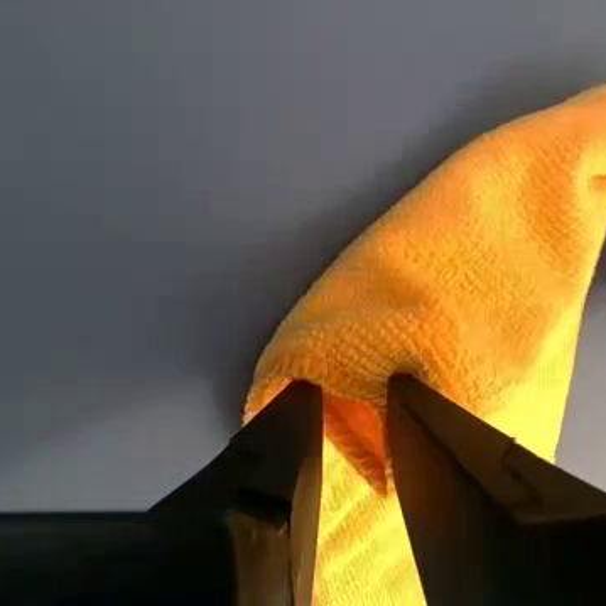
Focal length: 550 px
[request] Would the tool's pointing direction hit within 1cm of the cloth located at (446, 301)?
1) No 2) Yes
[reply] 1
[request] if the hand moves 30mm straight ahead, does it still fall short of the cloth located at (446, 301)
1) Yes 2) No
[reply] 2
